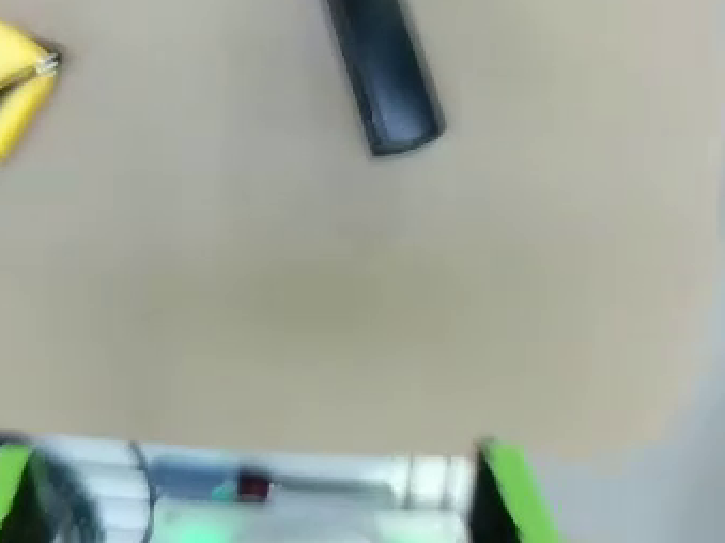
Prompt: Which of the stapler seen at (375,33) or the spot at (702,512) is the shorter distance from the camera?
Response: That's the stapler seen at (375,33).

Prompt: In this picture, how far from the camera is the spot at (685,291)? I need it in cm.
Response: Depth: 42.1 cm.

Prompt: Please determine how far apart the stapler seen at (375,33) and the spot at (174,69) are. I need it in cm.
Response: It's about 10.5 cm.

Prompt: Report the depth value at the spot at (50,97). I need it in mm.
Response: Depth: 355 mm.

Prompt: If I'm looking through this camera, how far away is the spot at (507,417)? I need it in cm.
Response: 42.7 cm or so.

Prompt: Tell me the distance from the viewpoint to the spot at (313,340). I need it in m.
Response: About 0.401 m from the camera.

